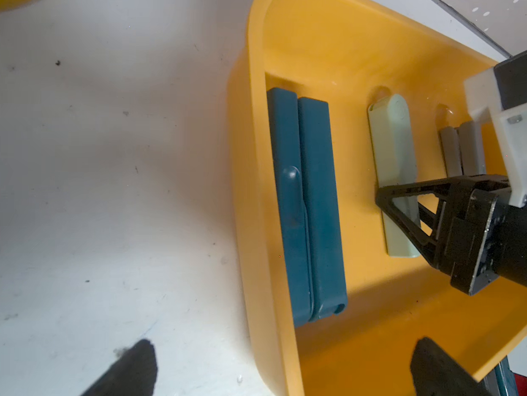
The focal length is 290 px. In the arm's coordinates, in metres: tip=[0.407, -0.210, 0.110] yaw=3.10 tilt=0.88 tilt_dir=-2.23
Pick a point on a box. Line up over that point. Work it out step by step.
Box: at (256, 126)
Spot straight below the gripper: (193, 309)
Gap right in the image ≈ 0.000 m
Gap up in the image ≈ 0.082 m
Image right, in the arm's axes = (cos(yaw), sin(yaw)) = (cos(3.10), sin(3.10)) = (-0.999, 0.042)
Image up, in the arm's axes = (-sin(yaw), cos(yaw)) = (-0.042, -0.999)
Move = gap right × image right + gap up × image up = 0.000 × (-0.999, 0.042) + 0.082 × (-0.042, -0.999) = (-0.003, -0.082) m
Goal = tip + move = (0.407, -0.210) + (-0.003, -0.082) = (0.404, -0.292) m
Length of the move = √((-0.003)² + (-0.082)²) = 0.082 m
Already lined up (within 0.02 m)? 0.082 ≥ 0.02, so no
